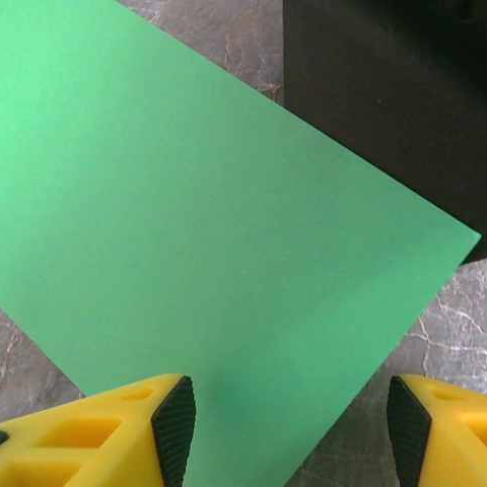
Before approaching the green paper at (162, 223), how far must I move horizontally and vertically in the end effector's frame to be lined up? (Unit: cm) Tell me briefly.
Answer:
You'd move 3.0 centimeters left and 3.6 centimeters up.
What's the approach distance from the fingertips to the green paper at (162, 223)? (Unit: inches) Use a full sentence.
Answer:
In the gripper's forward direction, the gap from the tips to the green paper at (162, 223) measures 0.7 inches.
